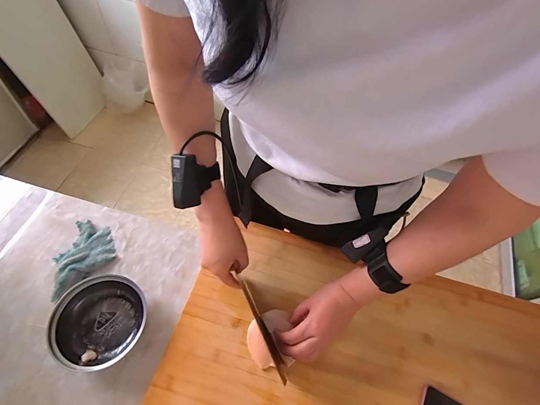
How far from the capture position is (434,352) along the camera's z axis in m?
0.531

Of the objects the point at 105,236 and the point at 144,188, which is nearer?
the point at 105,236

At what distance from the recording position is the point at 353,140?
22.5 cm

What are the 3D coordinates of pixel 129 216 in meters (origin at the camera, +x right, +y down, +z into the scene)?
(-0.302, 0.029, 0.630)

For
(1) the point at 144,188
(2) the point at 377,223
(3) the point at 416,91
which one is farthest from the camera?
(1) the point at 144,188

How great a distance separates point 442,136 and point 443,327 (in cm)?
51.2

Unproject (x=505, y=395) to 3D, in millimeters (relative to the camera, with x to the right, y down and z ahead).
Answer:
(403, 330, 503)

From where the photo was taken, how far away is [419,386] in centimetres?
49.1

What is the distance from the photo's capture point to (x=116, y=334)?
1.642 ft

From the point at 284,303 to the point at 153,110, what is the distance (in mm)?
1681

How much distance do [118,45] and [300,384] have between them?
74.21 inches

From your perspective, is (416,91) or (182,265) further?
(182,265)

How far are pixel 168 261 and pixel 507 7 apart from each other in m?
0.582

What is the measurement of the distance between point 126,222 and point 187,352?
0.298m

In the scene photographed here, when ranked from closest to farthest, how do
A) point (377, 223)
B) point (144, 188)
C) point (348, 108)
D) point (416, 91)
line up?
point (416, 91), point (348, 108), point (377, 223), point (144, 188)

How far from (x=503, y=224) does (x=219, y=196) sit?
338 millimetres

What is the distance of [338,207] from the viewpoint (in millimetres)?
401

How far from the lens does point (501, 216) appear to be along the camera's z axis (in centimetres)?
29.3

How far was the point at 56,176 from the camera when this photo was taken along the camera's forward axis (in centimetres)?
157.8

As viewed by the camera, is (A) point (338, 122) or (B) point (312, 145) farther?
(B) point (312, 145)

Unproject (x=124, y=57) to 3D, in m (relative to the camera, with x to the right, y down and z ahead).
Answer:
(-0.831, -0.831, 1.681)

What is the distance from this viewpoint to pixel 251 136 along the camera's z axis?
35.9 centimetres

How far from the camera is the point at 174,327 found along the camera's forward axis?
1.700 feet
